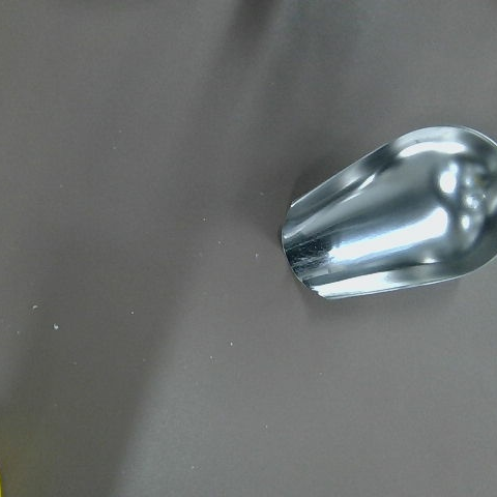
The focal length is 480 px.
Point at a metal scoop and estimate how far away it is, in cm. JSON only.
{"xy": [408, 213], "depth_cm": 31.6}
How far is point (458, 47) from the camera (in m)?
0.339
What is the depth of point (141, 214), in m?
0.324
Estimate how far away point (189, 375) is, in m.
0.324
